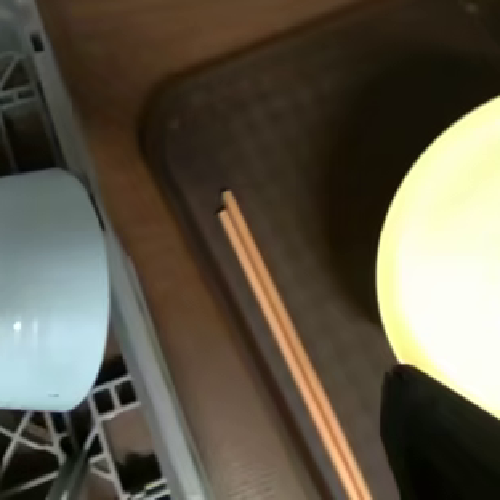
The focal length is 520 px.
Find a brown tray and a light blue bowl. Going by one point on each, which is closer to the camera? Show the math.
Brown tray: pixel (297, 125), depth ≈ 36.3 cm
Light blue bowl: pixel (20, 221), depth ≈ 21.5 cm
Depths: 21.5 < 36.3
Answer: light blue bowl
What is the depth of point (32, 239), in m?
0.212
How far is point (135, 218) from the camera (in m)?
0.340
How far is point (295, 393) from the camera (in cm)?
32.5
